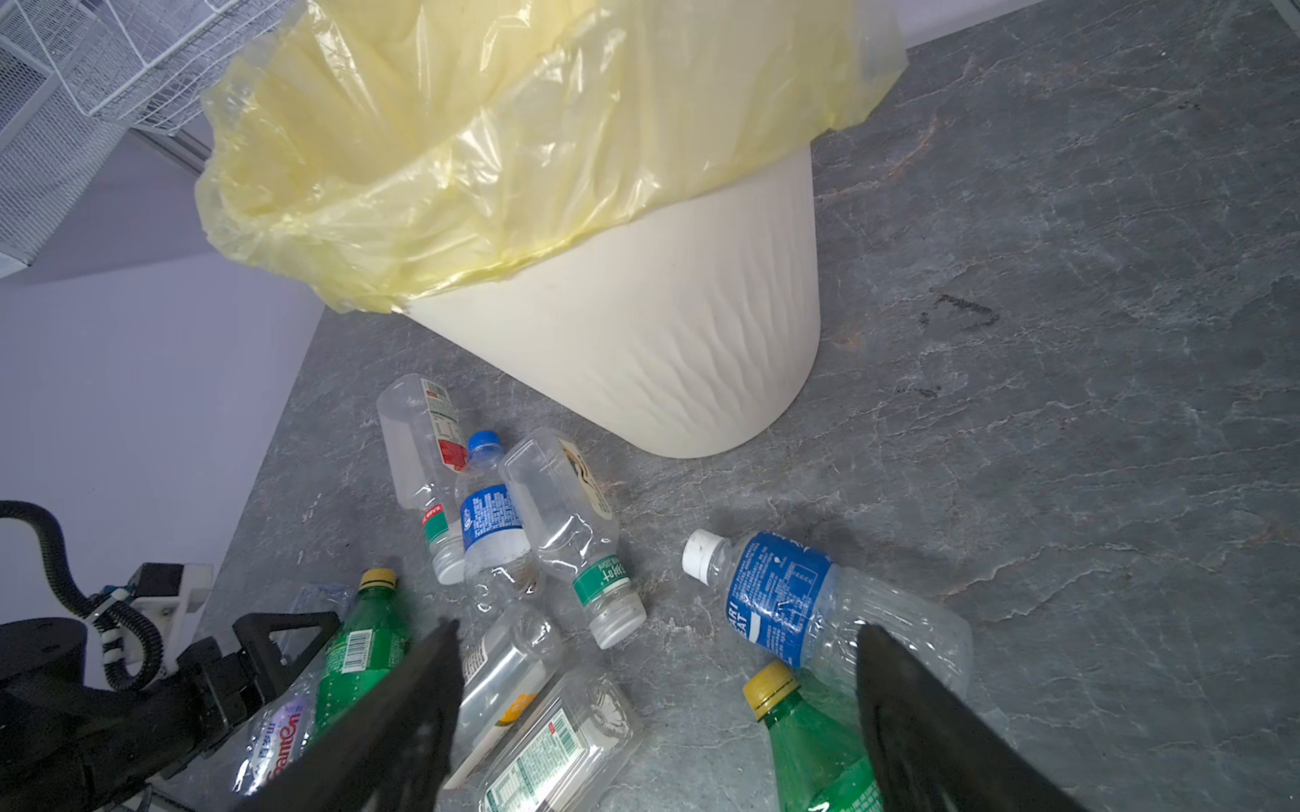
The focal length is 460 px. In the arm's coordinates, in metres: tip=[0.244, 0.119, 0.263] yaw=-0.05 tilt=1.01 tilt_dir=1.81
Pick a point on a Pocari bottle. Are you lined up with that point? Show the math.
Pocari bottle: at (801, 601)
Spot straight below the gripper: (798, 645)
Error right in the image ≈ 0.005 m
Error up in the image ≈ 0.020 m
Image right, in the arm's axes = (cos(yaw), sin(yaw)) = (cos(-0.05), sin(-0.05)) = (0.999, -0.050)
Image up, in the arm's axes = (-sin(yaw), cos(yaw)) = (0.050, 0.999)
Move = error right × image right + error up × image up = 0.005 × (0.999, -0.050) + 0.020 × (0.050, 0.999) = (0.006, 0.020) m
Target = tip + move = (0.244, 0.119) + (0.006, 0.020) = (0.250, 0.139) m
Distance to move = √(0.006² + 0.020²) = 0.021 m
Lined up (within 0.02 m)? 0.021 ≥ 0.02, so no
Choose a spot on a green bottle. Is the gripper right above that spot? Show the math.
Green bottle: at (819, 754)
Spot straight below the gripper: (798, 645)
Error right in the image ≈ 0.001 m
Error up in the image ≈ -0.048 m
Image right, in the arm's axes = (cos(yaw), sin(yaw)) = (cos(-0.05), sin(-0.05)) = (0.999, -0.050)
Image up, in the arm's axes = (-sin(yaw), cos(yaw)) = (0.050, 0.999)
Move = error right × image right + error up × image up = 0.001 × (0.999, -0.050) + (-0.048) × (0.050, 0.999) = (-0.001, -0.048) m
Target = tip + move = (0.244, 0.119) + (-0.001, -0.048) = (0.243, 0.071) m
Distance to move = √((-0.001)² + (-0.048)²) = 0.048 m
Lined up (within 0.02 m)? 0.048 ≥ 0.02, so no
